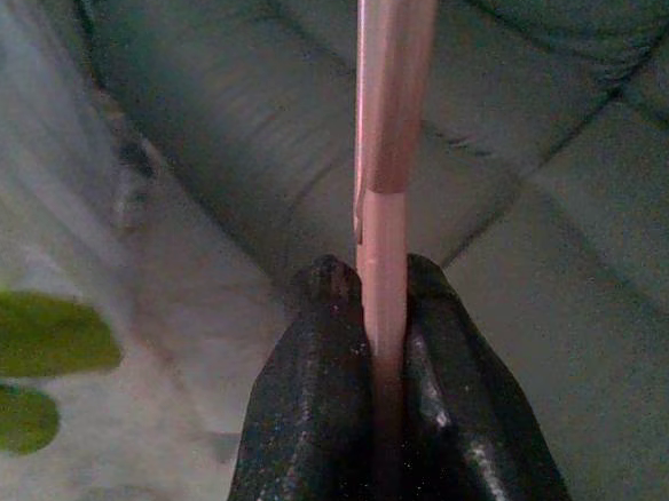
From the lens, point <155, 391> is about 73cm away.
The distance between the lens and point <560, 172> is 52cm.
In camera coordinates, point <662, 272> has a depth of 46cm.
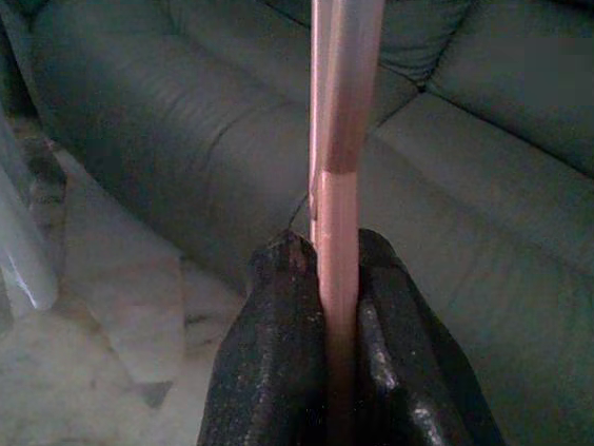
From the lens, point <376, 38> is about 6cm away.
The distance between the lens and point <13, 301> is 78cm.
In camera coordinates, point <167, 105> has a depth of 59cm.
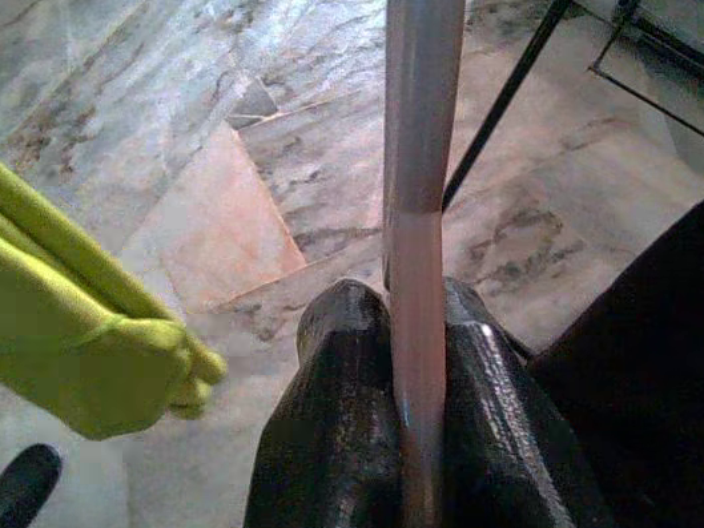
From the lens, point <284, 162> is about 90cm away.
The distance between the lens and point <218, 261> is 82cm.
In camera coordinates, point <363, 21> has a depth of 106cm.
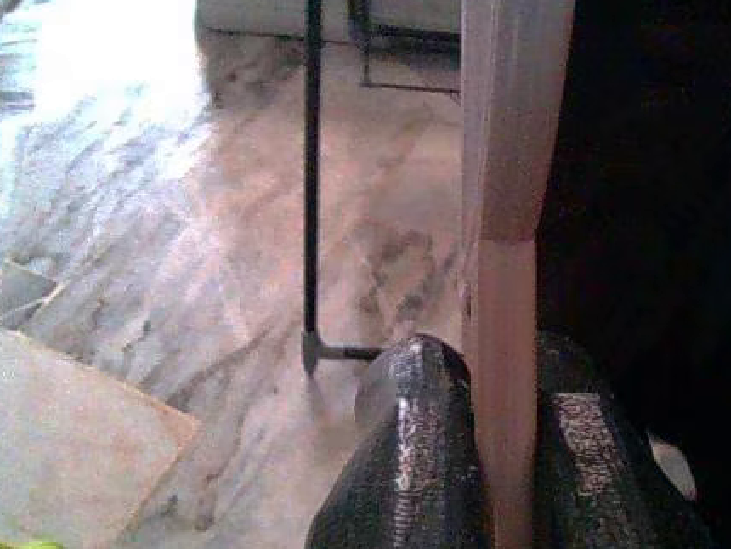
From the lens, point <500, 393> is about 7cm away.
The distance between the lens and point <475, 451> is 6cm.
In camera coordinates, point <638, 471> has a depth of 6cm.
